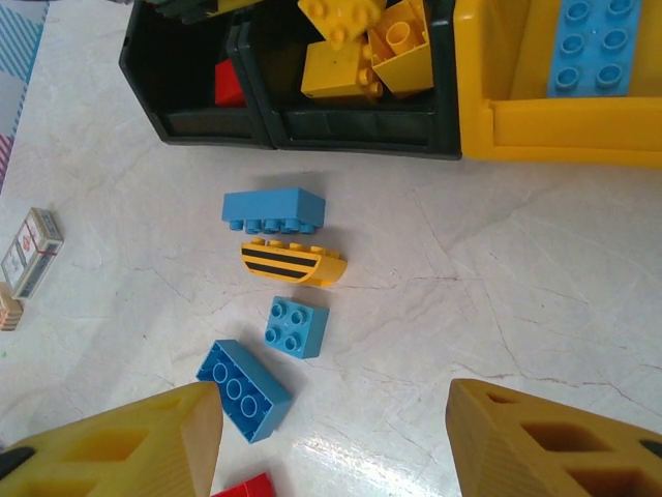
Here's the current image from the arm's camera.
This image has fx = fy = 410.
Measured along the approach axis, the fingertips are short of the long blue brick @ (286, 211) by 16.7 centimeters.
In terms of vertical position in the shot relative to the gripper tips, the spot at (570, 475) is further down.
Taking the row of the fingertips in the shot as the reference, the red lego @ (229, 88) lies above it.
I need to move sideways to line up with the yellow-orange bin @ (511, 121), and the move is 8.0 centimeters to the right.
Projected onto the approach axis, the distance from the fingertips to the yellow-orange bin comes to 11.7 centimeters.
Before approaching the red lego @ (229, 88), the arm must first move 7.2 centimeters to the left and 4.8 centimeters up.
